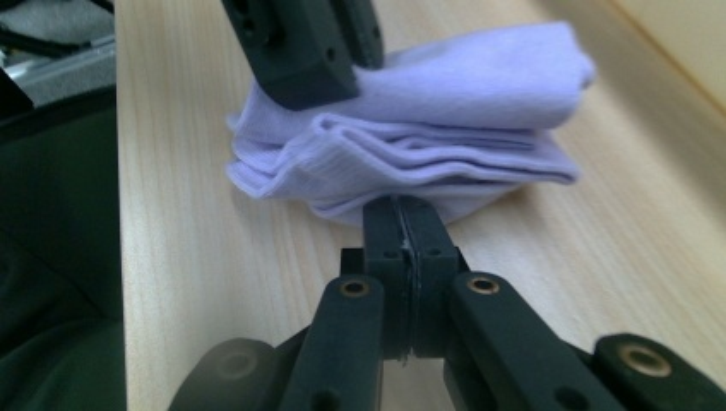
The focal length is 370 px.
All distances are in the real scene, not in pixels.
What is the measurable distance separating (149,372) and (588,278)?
0.130m

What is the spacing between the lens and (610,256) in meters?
0.109

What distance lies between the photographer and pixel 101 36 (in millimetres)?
1117

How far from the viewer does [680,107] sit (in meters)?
0.128

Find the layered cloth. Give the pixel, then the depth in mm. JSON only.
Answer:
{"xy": [428, 144], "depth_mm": 87}

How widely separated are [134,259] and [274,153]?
0.222ft

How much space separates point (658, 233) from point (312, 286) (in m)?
0.105

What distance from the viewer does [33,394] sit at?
6.60 inches

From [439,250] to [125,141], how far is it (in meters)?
0.137

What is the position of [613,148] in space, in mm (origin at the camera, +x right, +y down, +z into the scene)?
(84, -19, 124)

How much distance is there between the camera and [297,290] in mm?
114

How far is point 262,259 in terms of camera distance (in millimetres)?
119

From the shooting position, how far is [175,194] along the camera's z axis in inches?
5.26

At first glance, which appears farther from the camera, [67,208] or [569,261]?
[67,208]

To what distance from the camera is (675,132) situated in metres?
0.124

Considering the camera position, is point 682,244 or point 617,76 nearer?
point 682,244

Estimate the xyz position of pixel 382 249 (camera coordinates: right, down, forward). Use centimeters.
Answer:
(0.4, 0.8, 6.8)

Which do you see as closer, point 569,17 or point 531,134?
point 531,134
